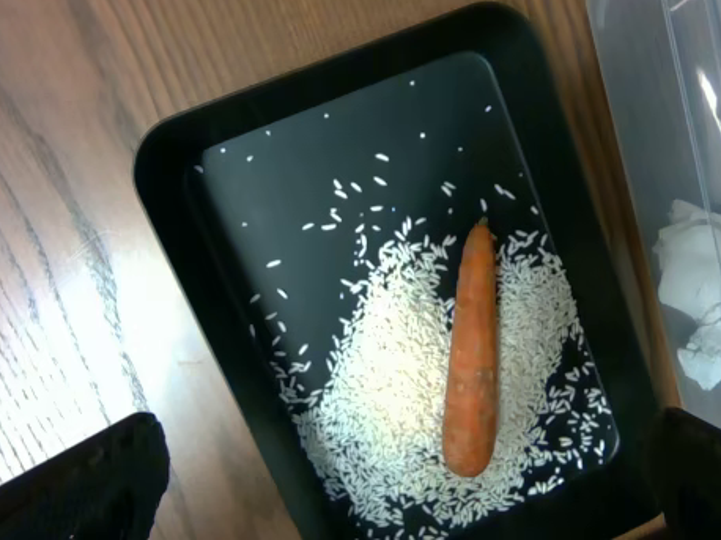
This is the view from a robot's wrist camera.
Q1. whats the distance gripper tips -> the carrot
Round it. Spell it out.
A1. seventeen centimetres

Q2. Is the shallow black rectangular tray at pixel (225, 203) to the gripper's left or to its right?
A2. left

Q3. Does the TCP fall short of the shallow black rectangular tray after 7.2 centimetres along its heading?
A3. yes

